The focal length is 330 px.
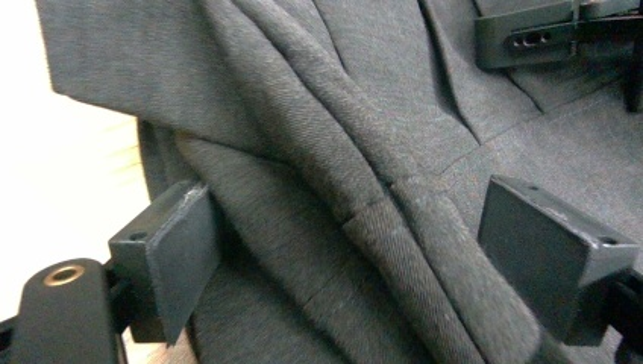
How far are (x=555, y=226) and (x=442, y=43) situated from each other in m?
0.094

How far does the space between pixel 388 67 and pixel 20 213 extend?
13.6cm

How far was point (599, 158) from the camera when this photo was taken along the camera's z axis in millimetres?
148

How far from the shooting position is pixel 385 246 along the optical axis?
2.82 inches

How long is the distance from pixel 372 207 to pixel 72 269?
0.061 metres

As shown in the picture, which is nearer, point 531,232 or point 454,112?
point 531,232

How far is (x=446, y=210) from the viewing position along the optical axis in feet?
0.239

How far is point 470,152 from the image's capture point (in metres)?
0.124

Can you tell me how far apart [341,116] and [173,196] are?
0.044 m

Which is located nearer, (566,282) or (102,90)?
(566,282)

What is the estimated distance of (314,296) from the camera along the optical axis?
0.092m

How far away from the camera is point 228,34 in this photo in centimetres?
7.8

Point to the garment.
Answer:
[341,150]

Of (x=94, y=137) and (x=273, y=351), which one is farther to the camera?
(x=94, y=137)

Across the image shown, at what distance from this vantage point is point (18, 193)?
11.3 centimetres

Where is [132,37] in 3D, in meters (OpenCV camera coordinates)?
(-0.054, -0.042, 0.094)

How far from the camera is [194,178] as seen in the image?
3.50 inches

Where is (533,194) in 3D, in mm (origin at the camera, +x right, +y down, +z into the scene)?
(54, 3, 83)
